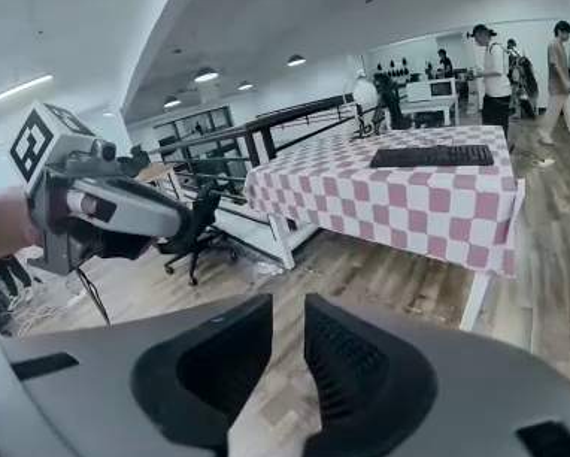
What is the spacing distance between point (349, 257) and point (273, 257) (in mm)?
579

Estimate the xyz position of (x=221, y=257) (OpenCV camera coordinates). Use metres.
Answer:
(-0.574, 0.273, 2.055)

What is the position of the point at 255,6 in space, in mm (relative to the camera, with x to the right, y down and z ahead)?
(-640, -4433, 3232)

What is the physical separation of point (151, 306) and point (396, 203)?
73.23 inches

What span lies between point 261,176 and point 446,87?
265.3 centimetres

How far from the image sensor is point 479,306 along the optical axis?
28.32 inches

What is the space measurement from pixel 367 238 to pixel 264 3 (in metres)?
5.104

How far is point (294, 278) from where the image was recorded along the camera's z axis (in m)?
1.602

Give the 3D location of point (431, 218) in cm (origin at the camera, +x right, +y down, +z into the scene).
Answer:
(48.4, -1.7, 67.1)

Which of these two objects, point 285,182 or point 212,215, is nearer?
point 285,182

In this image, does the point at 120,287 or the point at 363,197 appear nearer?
the point at 363,197

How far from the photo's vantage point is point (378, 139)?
1.205 meters

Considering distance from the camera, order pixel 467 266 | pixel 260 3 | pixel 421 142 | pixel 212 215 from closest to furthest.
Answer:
pixel 467 266
pixel 421 142
pixel 212 215
pixel 260 3

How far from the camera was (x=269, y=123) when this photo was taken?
4.837 feet

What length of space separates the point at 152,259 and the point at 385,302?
2.301 metres

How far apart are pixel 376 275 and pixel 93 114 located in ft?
21.075

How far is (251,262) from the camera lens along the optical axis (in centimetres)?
188.7

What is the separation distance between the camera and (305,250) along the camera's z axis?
1841mm

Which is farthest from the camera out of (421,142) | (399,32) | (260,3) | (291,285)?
(399,32)

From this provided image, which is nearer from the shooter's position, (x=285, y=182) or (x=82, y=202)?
(x=82, y=202)

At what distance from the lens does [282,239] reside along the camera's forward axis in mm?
1571

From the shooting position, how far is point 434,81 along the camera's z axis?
2117mm

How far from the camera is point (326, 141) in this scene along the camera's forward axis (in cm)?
153.4
